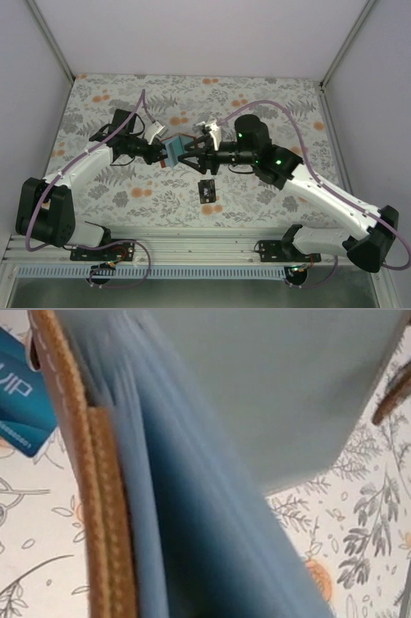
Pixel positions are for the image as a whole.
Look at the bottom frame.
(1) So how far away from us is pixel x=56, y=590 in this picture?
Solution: around 24.5 cm
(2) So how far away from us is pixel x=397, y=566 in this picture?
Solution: around 38.6 cm
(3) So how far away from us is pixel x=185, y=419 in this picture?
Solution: around 9.0 cm
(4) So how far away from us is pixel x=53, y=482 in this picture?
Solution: around 26.5 cm
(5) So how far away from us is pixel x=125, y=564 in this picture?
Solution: around 7.5 cm
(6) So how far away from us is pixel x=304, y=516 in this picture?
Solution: around 35.4 cm
